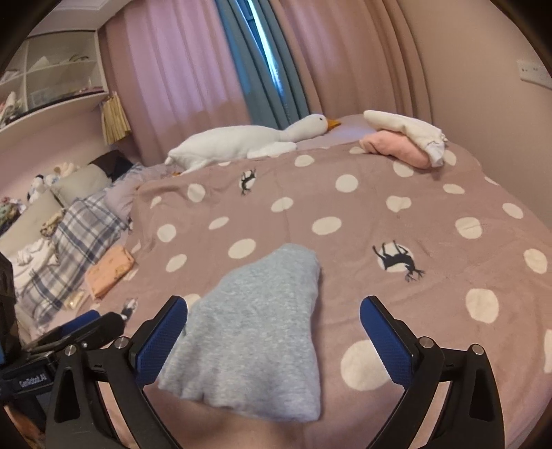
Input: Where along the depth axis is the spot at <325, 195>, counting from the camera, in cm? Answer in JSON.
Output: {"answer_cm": 58.5}
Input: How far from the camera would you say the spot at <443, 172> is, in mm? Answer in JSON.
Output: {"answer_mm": 487}
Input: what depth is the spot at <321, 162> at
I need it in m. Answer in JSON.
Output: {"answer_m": 0.660}
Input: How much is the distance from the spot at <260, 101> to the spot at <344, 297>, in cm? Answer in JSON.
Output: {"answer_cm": 135.0}
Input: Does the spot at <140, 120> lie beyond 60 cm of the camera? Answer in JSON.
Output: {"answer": true}
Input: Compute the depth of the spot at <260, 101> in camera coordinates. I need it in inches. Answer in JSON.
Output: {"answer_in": 47.4}
